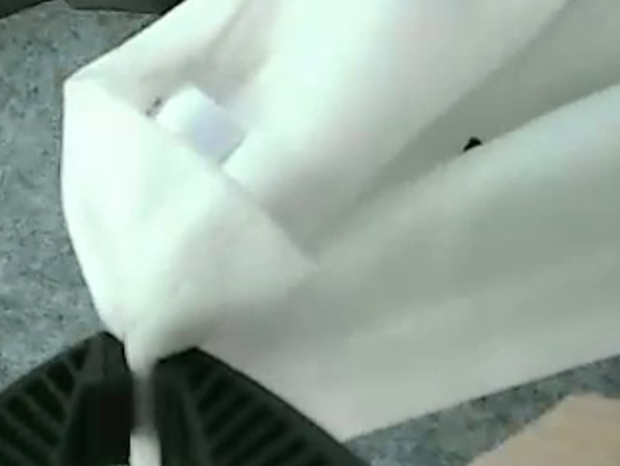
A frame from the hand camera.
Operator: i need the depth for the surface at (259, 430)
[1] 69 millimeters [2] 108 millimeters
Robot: [2] 108 millimeters
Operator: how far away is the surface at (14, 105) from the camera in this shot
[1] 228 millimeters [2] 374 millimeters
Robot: [1] 228 millimeters
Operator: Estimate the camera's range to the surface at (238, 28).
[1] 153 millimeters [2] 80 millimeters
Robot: [1] 153 millimeters
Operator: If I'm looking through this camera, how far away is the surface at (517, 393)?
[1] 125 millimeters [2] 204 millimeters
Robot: [2] 204 millimeters
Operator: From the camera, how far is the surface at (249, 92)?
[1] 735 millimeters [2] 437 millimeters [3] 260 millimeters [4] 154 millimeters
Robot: [4] 154 millimeters
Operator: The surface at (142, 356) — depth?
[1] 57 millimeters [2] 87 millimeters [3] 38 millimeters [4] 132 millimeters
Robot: [4] 132 millimeters
